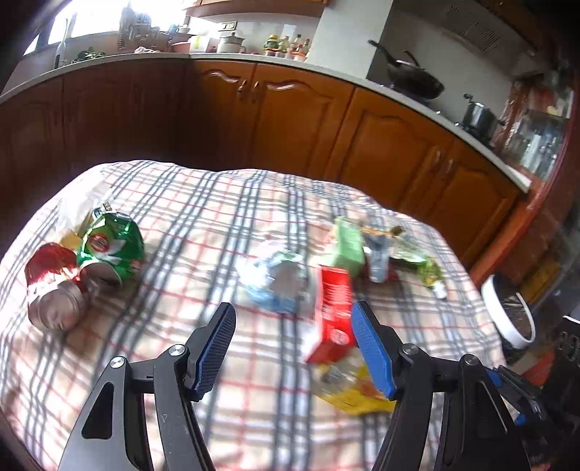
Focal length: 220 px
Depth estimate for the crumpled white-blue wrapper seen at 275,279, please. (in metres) about 0.201 metres
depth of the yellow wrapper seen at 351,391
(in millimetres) about 179 millimetres
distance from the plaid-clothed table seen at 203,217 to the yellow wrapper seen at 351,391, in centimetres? about 29.9 centimetres
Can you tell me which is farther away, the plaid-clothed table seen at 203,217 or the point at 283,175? the point at 283,175
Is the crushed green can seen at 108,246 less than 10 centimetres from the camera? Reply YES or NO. NO
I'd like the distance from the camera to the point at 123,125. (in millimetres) about 722 millimetres
